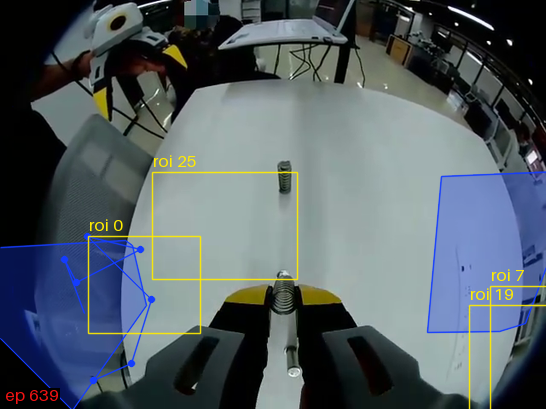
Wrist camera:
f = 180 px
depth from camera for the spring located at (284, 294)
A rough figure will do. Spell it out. one hundred eight millimetres
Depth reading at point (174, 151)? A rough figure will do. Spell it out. two hundred eighty-seven millimetres
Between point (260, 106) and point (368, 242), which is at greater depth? point (260, 106)
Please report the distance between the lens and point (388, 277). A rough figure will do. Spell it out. one hundred ninety-two millimetres
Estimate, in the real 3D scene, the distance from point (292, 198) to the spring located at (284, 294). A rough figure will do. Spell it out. one hundred fifty millimetres
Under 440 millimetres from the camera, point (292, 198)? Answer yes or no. yes
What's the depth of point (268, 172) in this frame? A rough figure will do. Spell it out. two hundred fifty-nine millimetres
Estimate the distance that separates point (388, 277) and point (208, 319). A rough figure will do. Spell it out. two hundred thirty-three millimetres
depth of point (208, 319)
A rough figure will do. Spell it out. one hundred seventy-five millimetres
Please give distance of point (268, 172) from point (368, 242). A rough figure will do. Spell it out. one hundred seventy-one millimetres
